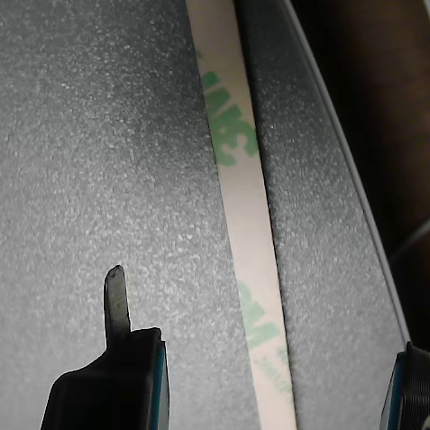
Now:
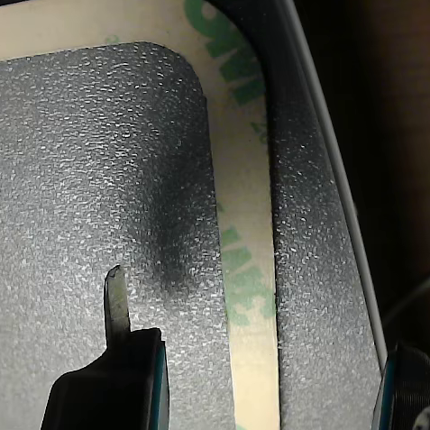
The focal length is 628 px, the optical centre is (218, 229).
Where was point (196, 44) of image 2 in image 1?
out of view
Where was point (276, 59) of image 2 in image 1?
out of view
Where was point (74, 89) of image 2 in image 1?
out of view
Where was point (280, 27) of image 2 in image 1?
out of view
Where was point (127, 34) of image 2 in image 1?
out of view
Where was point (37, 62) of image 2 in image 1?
out of view
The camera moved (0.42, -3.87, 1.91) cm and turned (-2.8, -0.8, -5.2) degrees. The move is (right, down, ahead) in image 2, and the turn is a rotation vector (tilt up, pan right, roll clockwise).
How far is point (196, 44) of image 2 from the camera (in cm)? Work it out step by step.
Match in image 1: out of view, so can't triangulate
Depth by eye ≈ 10.6 cm
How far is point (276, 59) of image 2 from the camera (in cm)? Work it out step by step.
Match in image 1: out of view, so can't triangulate
Depth by eye ≈ 11.0 cm
